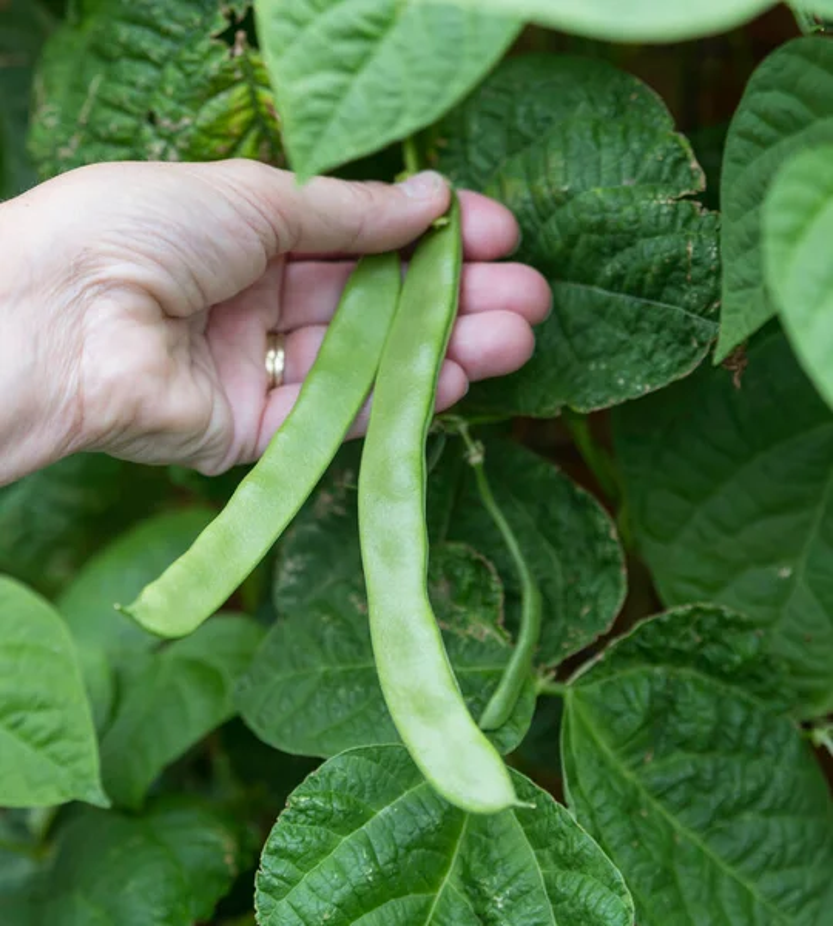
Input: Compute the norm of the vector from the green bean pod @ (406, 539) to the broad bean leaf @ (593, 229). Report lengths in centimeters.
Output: Somewhere around 12.0 centimeters.
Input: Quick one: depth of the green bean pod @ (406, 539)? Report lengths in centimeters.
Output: The camera is 44.4 centimeters from the green bean pod @ (406, 539).
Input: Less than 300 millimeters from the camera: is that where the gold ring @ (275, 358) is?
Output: No.
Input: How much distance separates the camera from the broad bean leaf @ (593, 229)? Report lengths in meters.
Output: The broad bean leaf @ (593, 229) sits about 0.492 meters away.
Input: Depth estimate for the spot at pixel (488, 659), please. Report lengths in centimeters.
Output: Close to 50.6 centimeters.
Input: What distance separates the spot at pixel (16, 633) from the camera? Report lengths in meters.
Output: Estimated at 0.530 meters.
